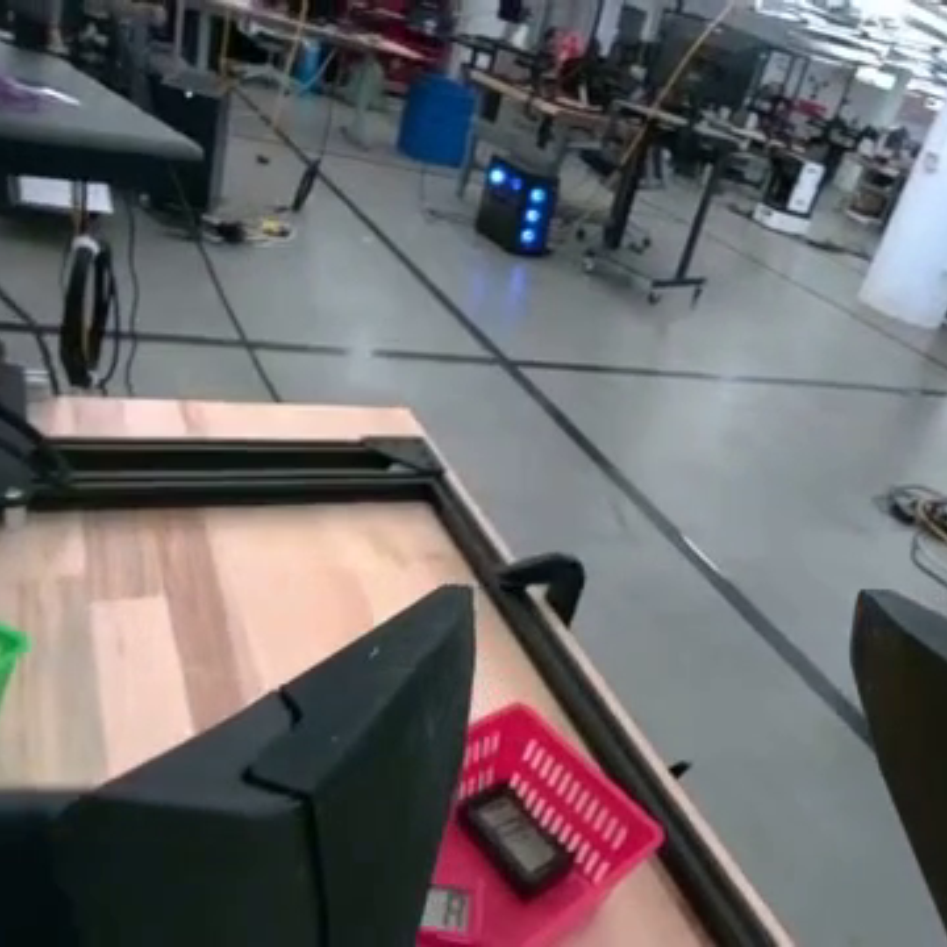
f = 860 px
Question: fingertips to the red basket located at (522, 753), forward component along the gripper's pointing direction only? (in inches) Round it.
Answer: Around 12 in forward.

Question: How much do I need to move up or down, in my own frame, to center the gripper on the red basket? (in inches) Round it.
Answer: Move 10 in down.

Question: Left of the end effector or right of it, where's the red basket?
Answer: I'd say left.

